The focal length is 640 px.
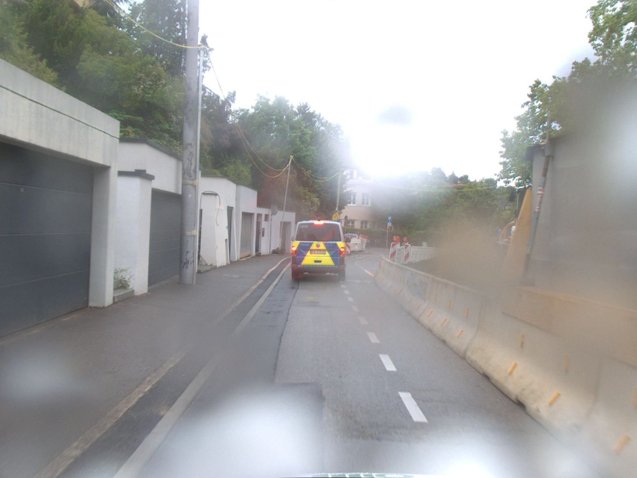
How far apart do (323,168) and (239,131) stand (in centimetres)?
1459

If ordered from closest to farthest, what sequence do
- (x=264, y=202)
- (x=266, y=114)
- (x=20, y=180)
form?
(x=20, y=180)
(x=264, y=202)
(x=266, y=114)

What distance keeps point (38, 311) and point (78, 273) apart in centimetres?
156

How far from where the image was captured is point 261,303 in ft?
44.2

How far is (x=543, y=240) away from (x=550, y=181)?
67cm

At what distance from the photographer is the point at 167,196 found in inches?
669

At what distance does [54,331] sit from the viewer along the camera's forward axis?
850cm

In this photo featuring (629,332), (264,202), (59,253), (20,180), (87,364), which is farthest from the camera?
(264,202)

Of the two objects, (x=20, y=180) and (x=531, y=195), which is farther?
(x=20, y=180)

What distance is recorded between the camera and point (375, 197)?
74.8 metres

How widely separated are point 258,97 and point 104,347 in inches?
1737

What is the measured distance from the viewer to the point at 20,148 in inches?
329

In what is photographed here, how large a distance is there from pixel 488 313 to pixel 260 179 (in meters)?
34.2

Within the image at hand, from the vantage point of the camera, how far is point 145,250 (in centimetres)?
1332

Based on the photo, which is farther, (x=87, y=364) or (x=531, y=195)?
(x=531, y=195)

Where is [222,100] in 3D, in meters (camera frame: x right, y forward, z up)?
(-5.81, 39.05, 8.00)

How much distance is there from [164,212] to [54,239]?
24.0 ft

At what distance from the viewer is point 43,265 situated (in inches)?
360

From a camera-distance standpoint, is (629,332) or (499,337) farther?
(499,337)

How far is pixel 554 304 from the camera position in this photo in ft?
19.2

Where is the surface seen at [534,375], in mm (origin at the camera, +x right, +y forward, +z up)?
(2040, 6041, -1229)

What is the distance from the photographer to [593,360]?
16.4 ft

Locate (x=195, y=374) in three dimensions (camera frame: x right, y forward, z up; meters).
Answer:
(-1.29, 6.76, -1.35)
